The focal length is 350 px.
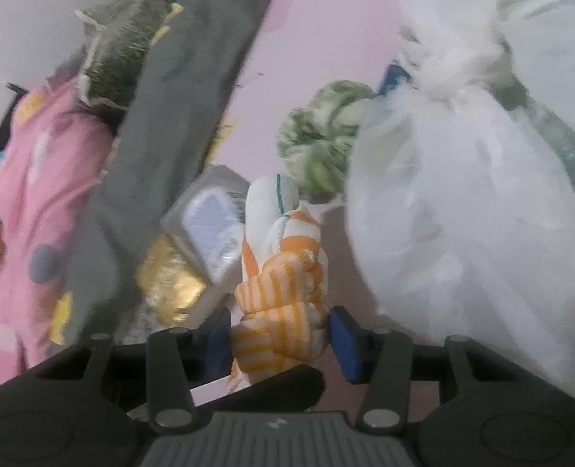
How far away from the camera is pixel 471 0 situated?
90mm

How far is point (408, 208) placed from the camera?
12.2 centimetres

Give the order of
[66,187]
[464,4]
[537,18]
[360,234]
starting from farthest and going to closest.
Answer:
[66,187], [360,234], [464,4], [537,18]

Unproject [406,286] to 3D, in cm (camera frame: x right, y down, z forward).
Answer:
(4.4, 1.9, 12.3)

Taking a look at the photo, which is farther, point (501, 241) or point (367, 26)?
point (367, 26)

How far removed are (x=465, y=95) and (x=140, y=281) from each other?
269 mm

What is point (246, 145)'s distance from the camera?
0.977 ft

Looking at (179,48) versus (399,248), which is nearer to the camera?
(399,248)

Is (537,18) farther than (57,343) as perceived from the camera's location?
No

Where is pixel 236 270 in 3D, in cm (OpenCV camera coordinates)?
(-3.0, 2.1, 20.4)

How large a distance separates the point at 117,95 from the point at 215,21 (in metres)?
0.22

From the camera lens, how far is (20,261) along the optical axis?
389 millimetres

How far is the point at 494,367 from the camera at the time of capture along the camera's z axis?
0.241 feet

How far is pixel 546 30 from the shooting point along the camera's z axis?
0.07 metres

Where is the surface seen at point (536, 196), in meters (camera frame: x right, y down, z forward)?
(0.064, -0.010, 0.073)

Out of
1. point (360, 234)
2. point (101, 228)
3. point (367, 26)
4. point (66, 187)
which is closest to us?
point (360, 234)

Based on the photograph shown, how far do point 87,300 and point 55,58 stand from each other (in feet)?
8.52

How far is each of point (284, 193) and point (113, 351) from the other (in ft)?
0.30

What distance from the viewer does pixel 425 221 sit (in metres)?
0.12

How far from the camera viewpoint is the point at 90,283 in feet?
1.03

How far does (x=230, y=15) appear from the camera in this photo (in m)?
0.35

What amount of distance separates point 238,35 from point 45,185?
0.33 m

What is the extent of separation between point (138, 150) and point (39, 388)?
0.32 metres
